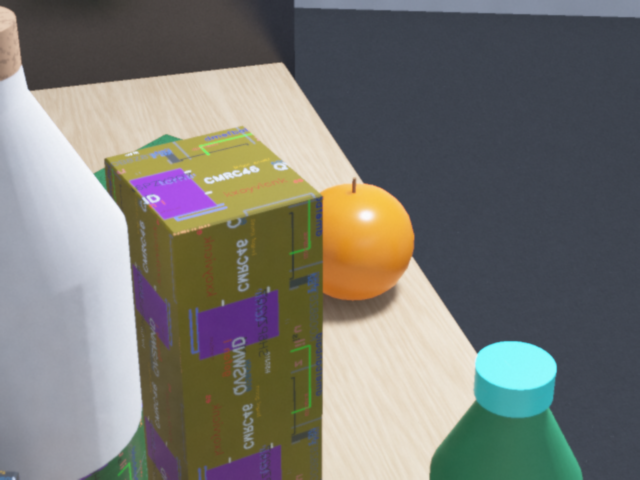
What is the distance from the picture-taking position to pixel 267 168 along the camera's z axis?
1.889 ft

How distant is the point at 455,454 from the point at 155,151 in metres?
0.189

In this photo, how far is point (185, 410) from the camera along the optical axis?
1.880 ft

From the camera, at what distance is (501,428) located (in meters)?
0.501

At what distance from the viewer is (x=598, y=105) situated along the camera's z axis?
130.64 inches

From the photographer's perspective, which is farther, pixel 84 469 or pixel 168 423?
pixel 168 423

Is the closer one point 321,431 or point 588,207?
point 321,431

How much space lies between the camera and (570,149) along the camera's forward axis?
311.2cm

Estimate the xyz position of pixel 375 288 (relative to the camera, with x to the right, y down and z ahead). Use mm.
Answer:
(34, 30, 824)

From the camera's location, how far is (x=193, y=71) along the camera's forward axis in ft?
3.790

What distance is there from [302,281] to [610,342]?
195.7 cm

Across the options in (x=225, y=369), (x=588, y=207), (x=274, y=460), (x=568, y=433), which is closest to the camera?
(x=225, y=369)

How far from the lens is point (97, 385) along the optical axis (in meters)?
0.459

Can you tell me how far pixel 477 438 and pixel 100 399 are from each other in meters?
0.143

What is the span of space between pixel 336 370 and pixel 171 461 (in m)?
0.195

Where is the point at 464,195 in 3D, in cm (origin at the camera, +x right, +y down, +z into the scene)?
(31.4, -9.7, 292.2)

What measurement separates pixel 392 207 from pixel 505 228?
2005mm

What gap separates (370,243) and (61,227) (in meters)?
0.392

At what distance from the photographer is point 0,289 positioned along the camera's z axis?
424 millimetres

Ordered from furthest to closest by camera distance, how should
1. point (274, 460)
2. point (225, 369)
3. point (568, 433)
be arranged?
point (568, 433)
point (274, 460)
point (225, 369)

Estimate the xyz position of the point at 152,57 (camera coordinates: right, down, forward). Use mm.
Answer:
(-142, -154, 1138)

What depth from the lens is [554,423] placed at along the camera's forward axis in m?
0.512

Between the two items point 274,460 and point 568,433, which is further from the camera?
point 568,433
